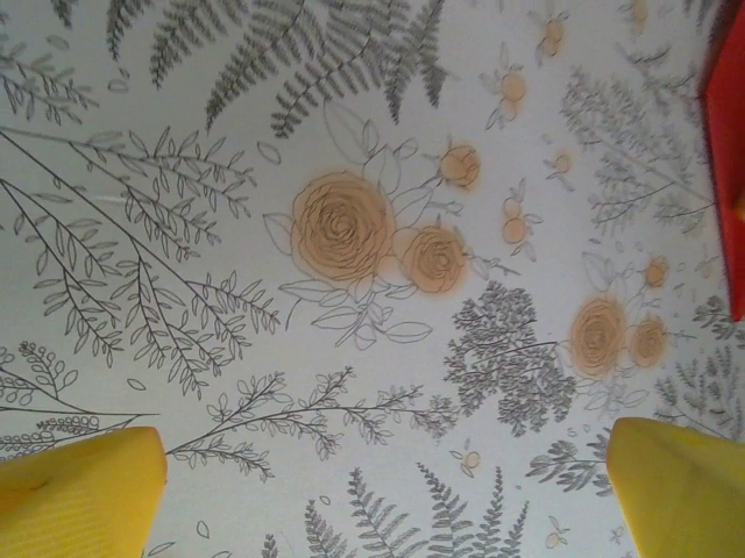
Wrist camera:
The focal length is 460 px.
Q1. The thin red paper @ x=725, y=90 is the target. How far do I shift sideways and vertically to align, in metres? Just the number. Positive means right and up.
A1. +0.197, +0.057

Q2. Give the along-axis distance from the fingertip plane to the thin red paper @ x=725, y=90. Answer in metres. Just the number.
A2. 0.210

